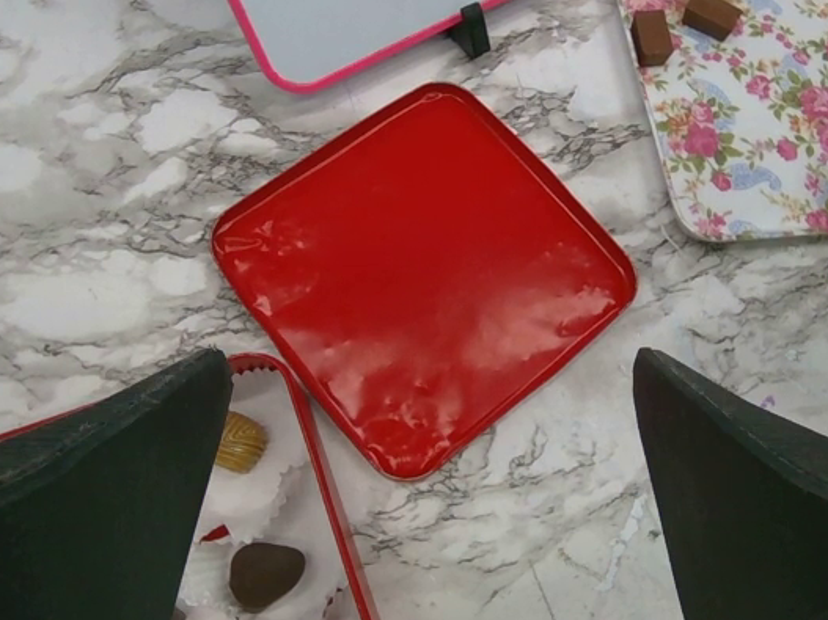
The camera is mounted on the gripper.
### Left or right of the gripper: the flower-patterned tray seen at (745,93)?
Measured against the claw, the flower-patterned tray seen at (745,93) lies right.

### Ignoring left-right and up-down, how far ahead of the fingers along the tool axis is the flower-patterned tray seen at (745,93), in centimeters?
Only counting the approach direction, the flower-patterned tray seen at (745,93) is forward of the fingertip plane by 30.4 cm.

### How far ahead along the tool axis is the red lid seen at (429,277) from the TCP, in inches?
Counting only the direction the gripper points, the red lid seen at (429,277) is ahead of the jaw tips by 6.6 in.

